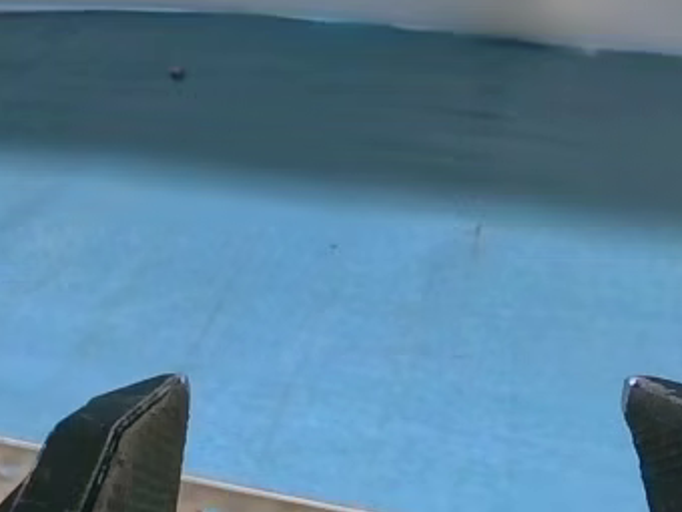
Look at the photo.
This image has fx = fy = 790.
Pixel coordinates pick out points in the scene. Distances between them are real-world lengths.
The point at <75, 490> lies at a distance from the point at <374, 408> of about 190 mm.
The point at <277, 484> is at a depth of 229 mm.
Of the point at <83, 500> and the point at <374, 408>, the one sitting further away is the point at <374, 408>.
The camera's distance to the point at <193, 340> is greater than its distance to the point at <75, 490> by 214 mm.
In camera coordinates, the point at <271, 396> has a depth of 259 mm.
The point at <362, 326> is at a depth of 288 mm.
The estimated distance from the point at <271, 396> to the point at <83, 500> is 192 mm.
